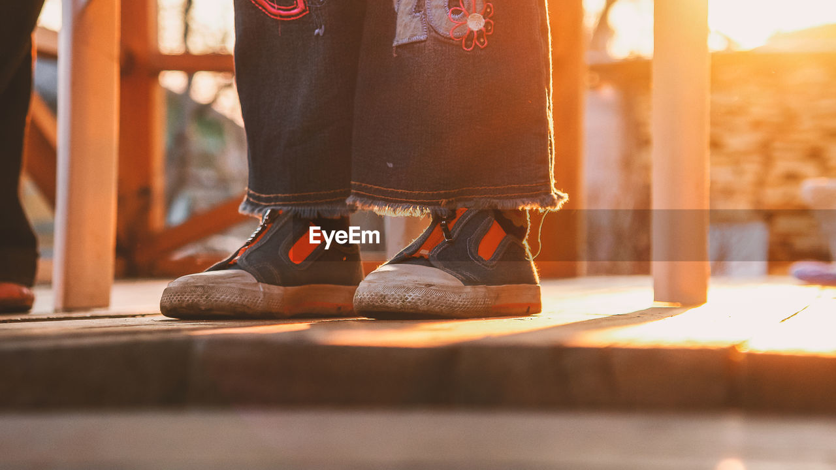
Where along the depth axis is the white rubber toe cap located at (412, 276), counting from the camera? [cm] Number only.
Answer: 95.1
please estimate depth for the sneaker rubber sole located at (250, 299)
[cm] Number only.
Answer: 97.1
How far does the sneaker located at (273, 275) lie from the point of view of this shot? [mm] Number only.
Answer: 1003
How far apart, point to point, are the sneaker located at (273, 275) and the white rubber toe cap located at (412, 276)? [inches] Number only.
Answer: 5.3
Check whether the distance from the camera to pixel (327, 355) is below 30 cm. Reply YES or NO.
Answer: NO
